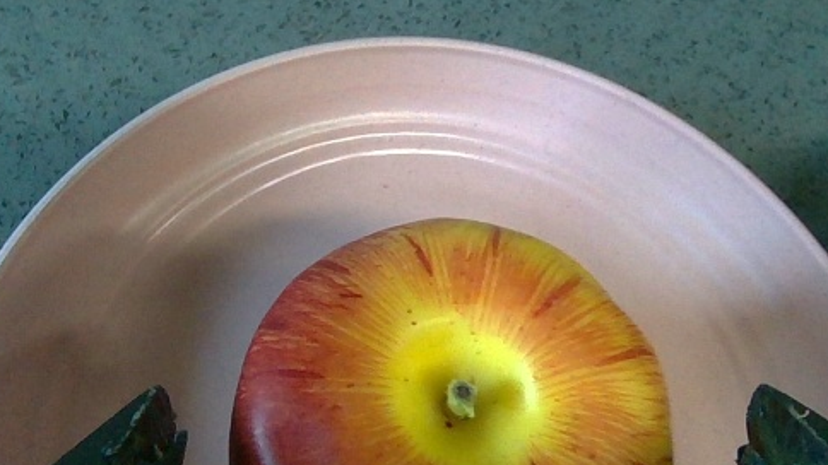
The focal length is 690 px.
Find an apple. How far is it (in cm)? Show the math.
Location: (450, 448)
Opposite edges: (230, 435), (669, 435)
Size in pixels = 669 - 230 = 439 px
Physical size ≈ 6.0 cm
Depth = focal length × physical size / size in pixels = 690 × 6.0 / 439 = 9.4 cm
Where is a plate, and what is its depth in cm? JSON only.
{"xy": [139, 277], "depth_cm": 15.4}
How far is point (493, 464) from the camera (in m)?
0.088
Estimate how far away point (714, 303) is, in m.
0.165
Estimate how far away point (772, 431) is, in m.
0.091
